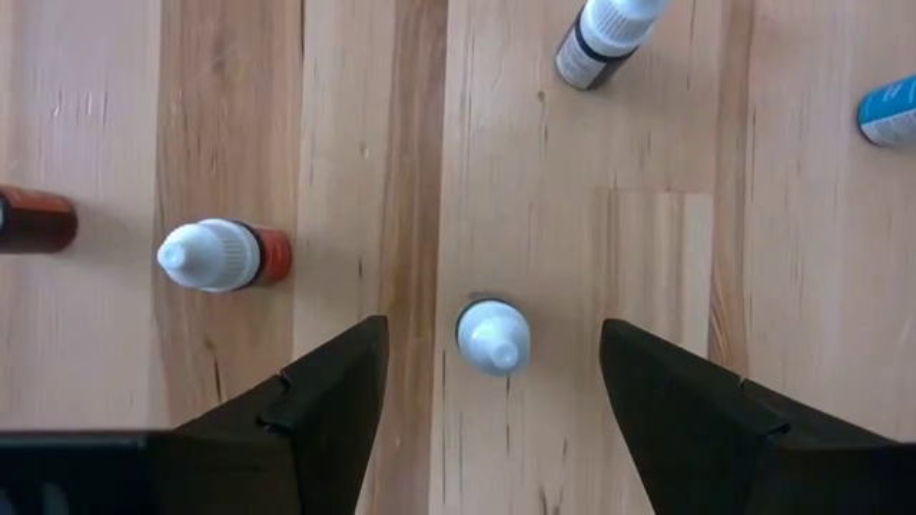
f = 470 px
Operator: How far sideways must you move the gripper to be aligned with the white-capped food coloring bottle located at [493, 339]? In millimeters, please. No need to be exact.
Robot: Left 3 mm.
Operator: Vertically, in the gripper's view, how far is the white-capped food coloring bottle located at [493, 339] from the jaws' center line? In millimeters, please. No need to be exact.
Robot: Up 4 mm.
Operator: Quick one: depth of the white-capped food coloring bottle located at [493, 339]?
a: 68 mm
b: 158 mm
c: 242 mm
d: 103 mm
Robot: d
